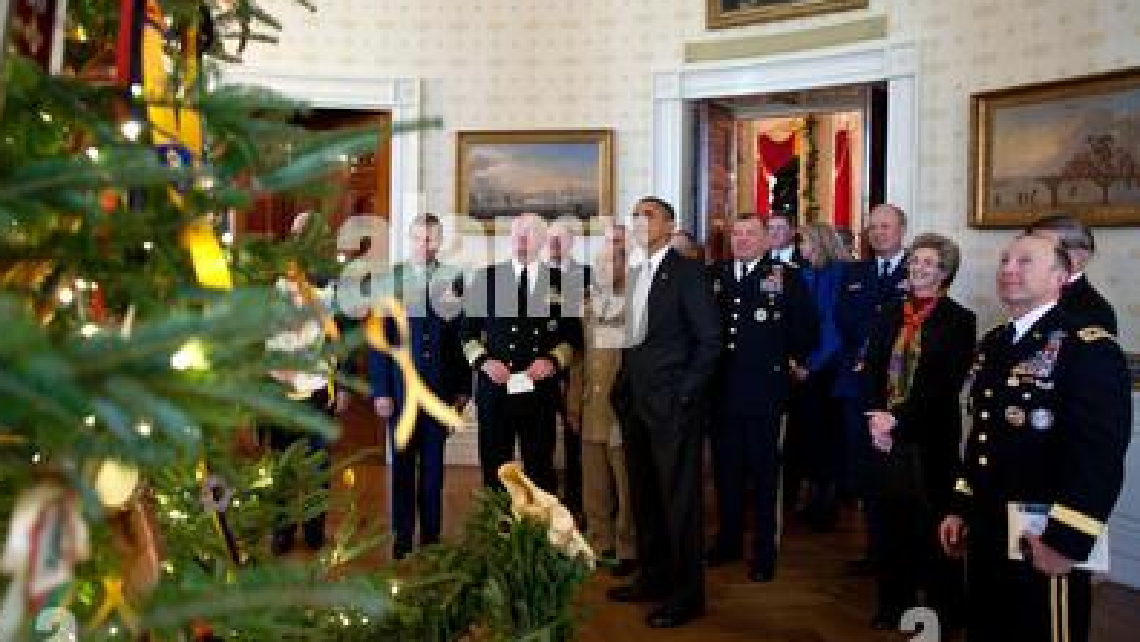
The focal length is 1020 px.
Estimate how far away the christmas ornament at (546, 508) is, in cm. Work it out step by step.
Opposite edges: (497, 471), (597, 563)
Actual size: about 27.3 cm
Size in the image = sqrt((597 - 497)^2 + (563 - 471)^2) = 136 px
Distance = focal length * actual size / size in the image = 1020 * 27.3 / 136 = 204.8 cm
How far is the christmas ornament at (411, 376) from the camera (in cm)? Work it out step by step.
Opposite edges: (395, 299), (438, 424)
Actual size: about 15.8 cm
Size in the image = sqrt((438 - 395)^2 + (424 - 299)^2) = 132 px
Distance = focal length * actual size / size in the image = 1020 * 15.8 / 132 = 122.1 cm
